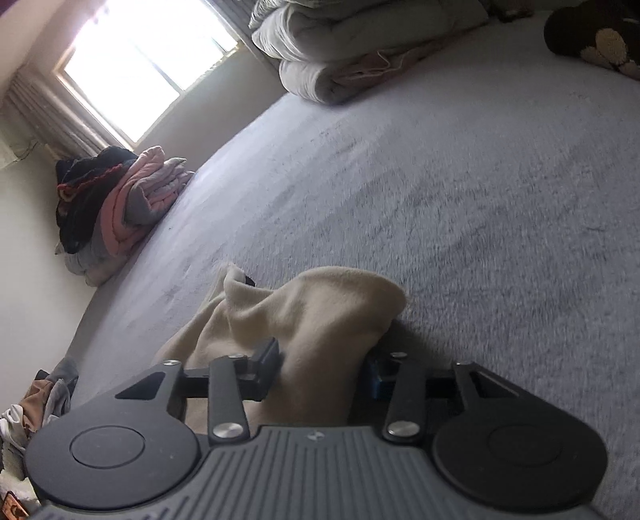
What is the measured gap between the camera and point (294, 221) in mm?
301

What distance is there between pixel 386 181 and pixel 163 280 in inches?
17.14

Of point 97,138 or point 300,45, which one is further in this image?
point 97,138

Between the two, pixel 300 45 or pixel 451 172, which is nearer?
pixel 451 172

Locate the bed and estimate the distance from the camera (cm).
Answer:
[480, 180], 17.4 cm

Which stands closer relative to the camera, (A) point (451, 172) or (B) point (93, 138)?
(A) point (451, 172)

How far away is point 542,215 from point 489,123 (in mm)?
124

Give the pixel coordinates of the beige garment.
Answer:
(320, 312)

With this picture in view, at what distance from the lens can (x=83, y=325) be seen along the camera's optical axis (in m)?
1.030

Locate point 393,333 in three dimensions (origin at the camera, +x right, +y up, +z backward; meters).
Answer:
(0.040, -0.033, -0.150)

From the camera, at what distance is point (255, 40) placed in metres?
0.751

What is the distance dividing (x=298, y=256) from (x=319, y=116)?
406mm

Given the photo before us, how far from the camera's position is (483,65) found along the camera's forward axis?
0.894 feet

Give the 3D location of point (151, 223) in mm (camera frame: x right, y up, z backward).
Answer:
(-677, 192, -1073)

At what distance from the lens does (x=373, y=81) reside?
18.36 inches

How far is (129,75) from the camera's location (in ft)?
5.748

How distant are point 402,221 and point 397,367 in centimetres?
13.1

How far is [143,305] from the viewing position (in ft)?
1.589

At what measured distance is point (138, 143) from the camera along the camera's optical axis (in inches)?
80.00
